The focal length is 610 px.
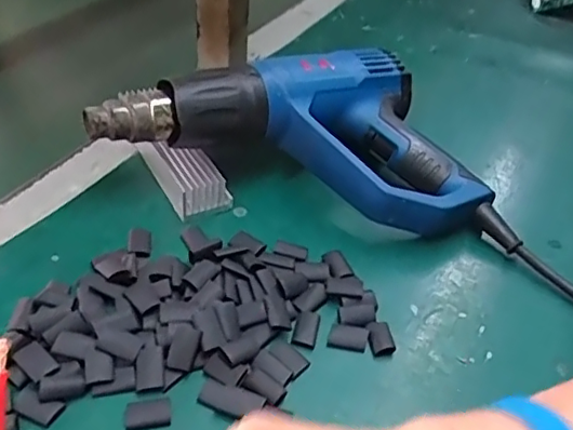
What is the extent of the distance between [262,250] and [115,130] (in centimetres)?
13.7

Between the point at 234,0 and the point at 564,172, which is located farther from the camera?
the point at 564,172

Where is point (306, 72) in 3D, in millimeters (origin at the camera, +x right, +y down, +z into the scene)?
(16, -116, 495)

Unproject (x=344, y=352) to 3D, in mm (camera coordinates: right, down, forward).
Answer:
(37, 87, 384)

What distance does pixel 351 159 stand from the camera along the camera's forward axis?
455mm

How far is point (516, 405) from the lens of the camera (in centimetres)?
25.0

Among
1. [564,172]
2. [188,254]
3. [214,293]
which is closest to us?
[214,293]

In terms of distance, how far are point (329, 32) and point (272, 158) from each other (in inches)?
12.59

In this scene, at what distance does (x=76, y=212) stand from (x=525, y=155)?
0.54 meters

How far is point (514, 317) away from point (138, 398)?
25.7cm

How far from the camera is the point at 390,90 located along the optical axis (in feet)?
1.75

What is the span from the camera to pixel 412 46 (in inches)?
28.50

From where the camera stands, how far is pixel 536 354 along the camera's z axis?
1.296ft

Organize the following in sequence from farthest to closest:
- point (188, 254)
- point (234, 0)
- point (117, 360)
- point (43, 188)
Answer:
point (234, 0) > point (43, 188) > point (188, 254) > point (117, 360)

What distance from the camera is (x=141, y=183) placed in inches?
19.80

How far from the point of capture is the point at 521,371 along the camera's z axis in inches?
15.17

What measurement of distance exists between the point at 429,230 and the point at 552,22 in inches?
21.34

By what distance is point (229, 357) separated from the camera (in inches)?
14.16

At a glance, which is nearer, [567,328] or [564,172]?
[567,328]

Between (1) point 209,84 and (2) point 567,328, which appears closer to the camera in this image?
(2) point 567,328

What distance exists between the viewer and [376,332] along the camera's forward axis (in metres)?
0.40

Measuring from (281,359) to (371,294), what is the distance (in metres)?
0.08

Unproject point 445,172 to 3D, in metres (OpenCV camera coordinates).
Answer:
(0.128, -0.034, 0.484)
